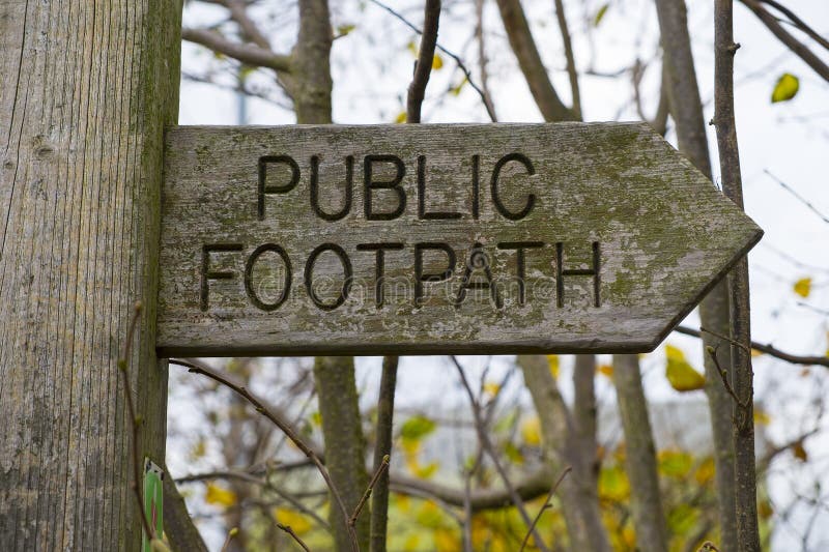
[request] is the carved letter at (495, 186) thinner than 5 cm across
[reply] Yes
[request] How far away from the viewer does the thin twig at (135, 422) sit?
[reply] 93.5 cm
[request] How long do you think the weathered wooden board is?
[reply] 45.1 cm
[request] Is the weathered wooden board or is the tree trunk at (640, 454) the farther one from the camera?
[reply] The tree trunk
